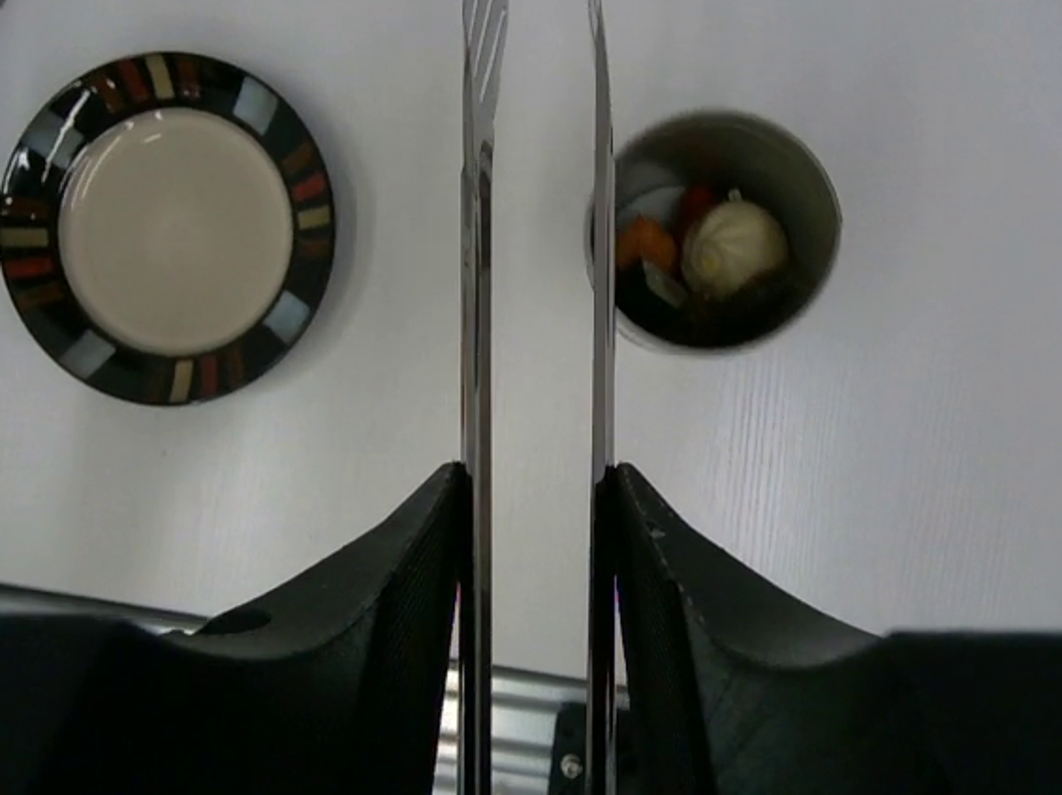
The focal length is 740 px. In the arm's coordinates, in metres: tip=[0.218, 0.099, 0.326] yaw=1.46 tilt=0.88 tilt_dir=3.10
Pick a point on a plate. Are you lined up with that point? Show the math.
Plate: at (166, 211)
Going straight down, the gripper lands at: (581, 404)
Gap right in the image ≈ -0.268 m
Gap up in the image ≈ 0.123 m
Image right, in the arm's axes = (cos(yaw), sin(yaw)) = (cos(1.46), sin(1.46)) = (0.111, 0.994)
Image up, in the arm's axes = (-sin(yaw), cos(yaw)) = (-0.994, 0.111)
Move = gap right * image right + gap up * image up = -0.268 * (0.111, 0.994) + 0.123 * (-0.994, 0.111) = (-0.152, -0.253) m
Target = tip + move = (0.218, 0.099) + (-0.152, -0.253) = (0.066, -0.154) m
Distance to move = sqrt((-0.152)^2 + (-0.253)^2) = 0.295 m
Lined up (within 0.02 m)? 0.295 >= 0.02, so no
